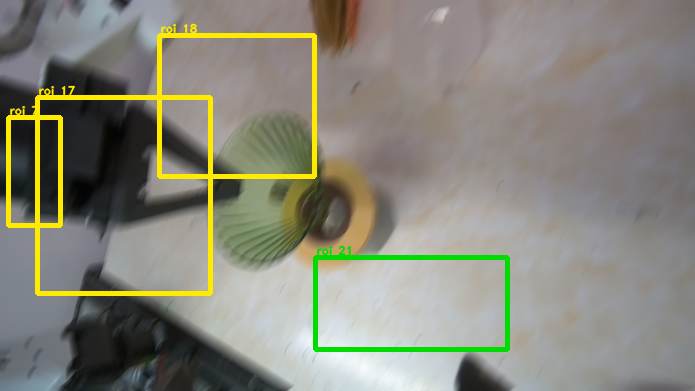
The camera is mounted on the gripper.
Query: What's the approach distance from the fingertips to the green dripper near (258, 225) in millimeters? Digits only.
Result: 130
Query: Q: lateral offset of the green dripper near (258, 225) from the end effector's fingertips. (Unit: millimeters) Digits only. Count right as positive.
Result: -51
